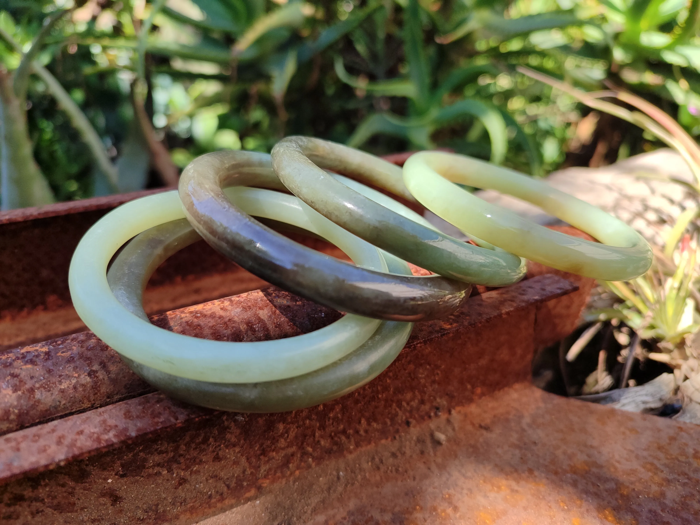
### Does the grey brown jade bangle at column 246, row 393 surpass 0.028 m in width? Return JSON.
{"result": true}

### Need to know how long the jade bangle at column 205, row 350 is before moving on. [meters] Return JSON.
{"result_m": 0.072}

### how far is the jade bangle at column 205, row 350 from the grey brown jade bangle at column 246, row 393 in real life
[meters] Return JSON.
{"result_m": 0.014}

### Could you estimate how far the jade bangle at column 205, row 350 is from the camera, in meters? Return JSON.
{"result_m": 0.110}

